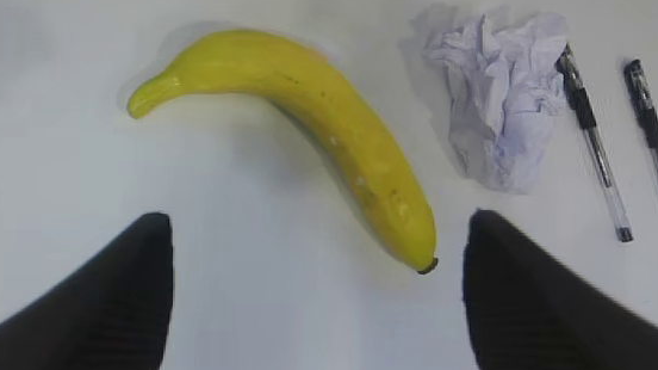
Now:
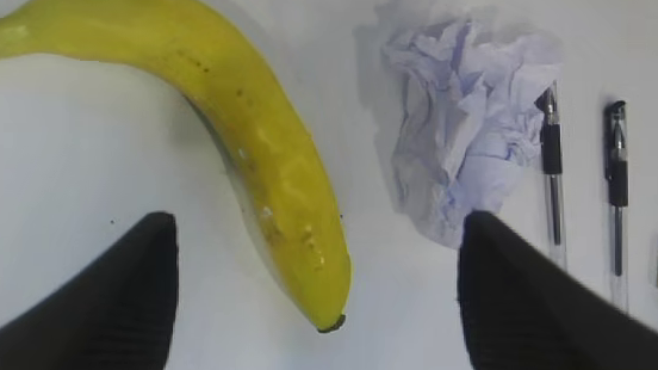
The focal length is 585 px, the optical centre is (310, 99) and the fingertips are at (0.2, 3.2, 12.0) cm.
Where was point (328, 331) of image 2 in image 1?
[426, 272]
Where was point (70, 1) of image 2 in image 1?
[201, 54]
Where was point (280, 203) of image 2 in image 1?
[369, 171]
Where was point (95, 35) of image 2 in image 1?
[220, 73]
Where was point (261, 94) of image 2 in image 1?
[338, 92]
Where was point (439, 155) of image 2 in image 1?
[481, 115]
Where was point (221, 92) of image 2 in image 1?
[310, 96]
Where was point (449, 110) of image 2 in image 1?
[482, 81]
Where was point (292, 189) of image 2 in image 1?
[375, 159]
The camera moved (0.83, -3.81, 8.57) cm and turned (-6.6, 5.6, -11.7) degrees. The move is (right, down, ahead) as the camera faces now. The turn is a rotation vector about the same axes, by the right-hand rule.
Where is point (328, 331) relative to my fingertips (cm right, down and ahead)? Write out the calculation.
Match in image 1: (426, 272)
Lens distortion: small
With the camera's turn undone = (426, 272) rotated by (6.6, -5.6, 11.7) degrees = (336, 213)
Disparity in y = 213 - 331 = -118 px
Pixels from centre = 213 - 99 = 114 px
Depth = (focal length * move down - pixels from centre * move ahead) / disparity = (585 * (-3.81) - 114 * 8.57) / (-118) = (-2228.85 - 976.98) / (-118) = -3205.83 / (-118) = 27.2 cm
Right of the camera = (x - centre x) * depth / focal length = (328 - 310) * 27.2 / 585 = 0.8 cm
Down from the camera = (y - centre y) * depth / focal length = (331 - 99) * 27.2 / 585 = 10.8 cm
Offset = (right, down, depth) - fingertips = (0.8, 10.8, 27.2) - (0.2, 3.2, 12.0) = (0.6, 7.6, 15.2) cm
Would the fingertips close on that exact spot? no
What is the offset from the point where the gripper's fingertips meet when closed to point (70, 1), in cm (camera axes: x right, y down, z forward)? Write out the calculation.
Match in image 1: (201, 54)
Lens distortion: small
With the camera's turn undone = (201, 54) rotated by (6.6, -5.6, 11.7) degrees = (157, -44)
Disparity in x = 157 - 70 = 87 px
Pixels from centre = 157 - 310 = -153 px
Depth = (focal length * move right - pixels from centre * move ahead) / disparity = (585 * 0.83 - (-153) * 8.57) / 87 = (485.55 - (-1311.21)) / 87 = 1796.76 / 87 = 20.7 cm
Right of the camera = (x - centre x) * depth / focal length = (70 - 310) * 20.7 / 585 = -8.5 cm
Down from the camera = (y - centre y) * depth / focal length = (1 - 99) * 20.7 / 585 = -3.5 cm
Offset = (right, down, depth) - fingertips = (-8.5, -3.5, 20.7) - (0.2, 3.2, 12.0) = (-8.7, -6.7, 8.7) cm
Would the fingertips close on that exact spot? no
